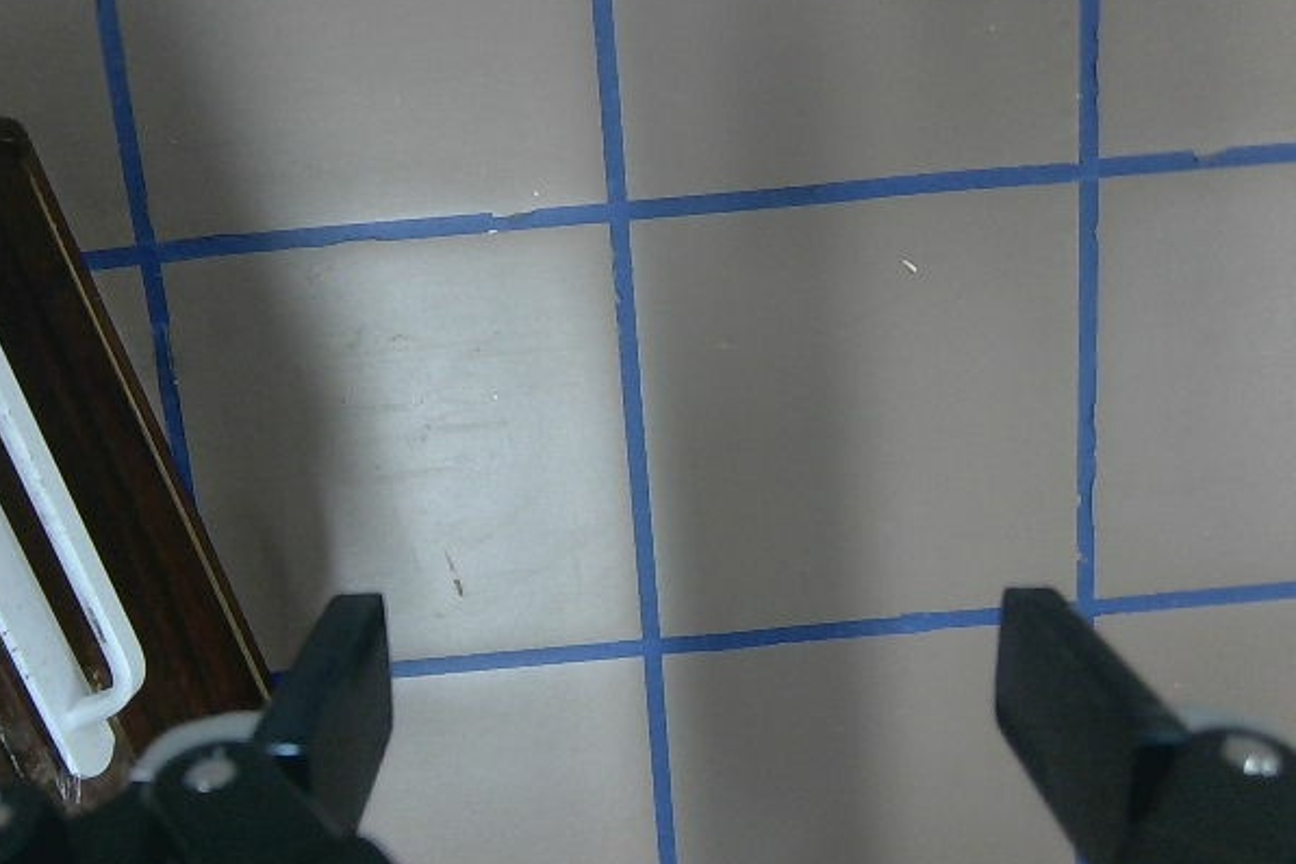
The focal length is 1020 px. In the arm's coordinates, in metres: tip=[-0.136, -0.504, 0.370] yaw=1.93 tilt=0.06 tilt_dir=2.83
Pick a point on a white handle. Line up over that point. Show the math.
White handle: at (72, 710)
Going straight down, the gripper lands at: (632, 326)
Gap right in the picture ≈ -0.213 m
Gap up in the picture ≈ -0.119 m
Picture right, in the arm's axes = (cos(yaw), sin(yaw)) = (cos(1.93), sin(1.93)) = (-0.352, 0.936)
Picture up, in the arm's axes = (-sin(yaw), cos(yaw)) = (-0.936, -0.352)
Move = gap right * picture right + gap up * picture up = -0.213 * (-0.352, 0.936) + (-0.119) * (-0.936, -0.352) = (0.186, -0.157) m
Target = tip + move = (-0.136, -0.504) + (0.186, -0.157) = (0.050, -0.661) m
Distance to move = sqrt(0.186^2 + (-0.157)^2) = 0.243 m
Already lined up (within 0.02 m)? 0.243 >= 0.02, so no
